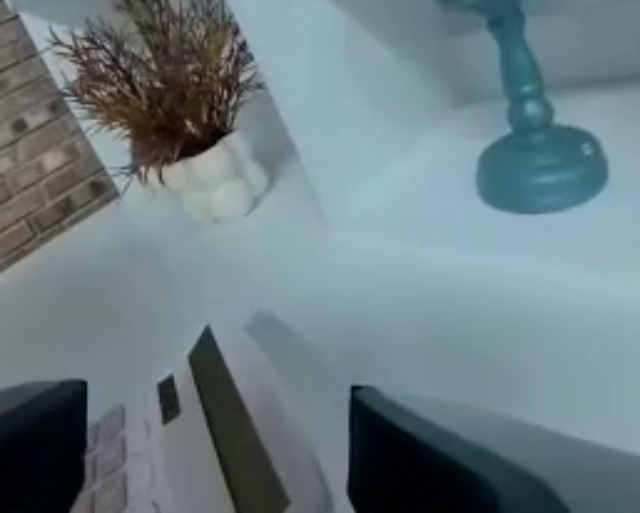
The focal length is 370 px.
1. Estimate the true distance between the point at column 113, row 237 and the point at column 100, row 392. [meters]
0.370m
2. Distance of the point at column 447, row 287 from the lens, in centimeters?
18.8cm
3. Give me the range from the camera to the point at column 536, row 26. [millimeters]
306mm
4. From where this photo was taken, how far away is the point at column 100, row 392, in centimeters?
21.5cm
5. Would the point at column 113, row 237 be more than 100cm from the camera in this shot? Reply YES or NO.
NO
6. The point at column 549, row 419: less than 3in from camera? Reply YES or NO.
NO
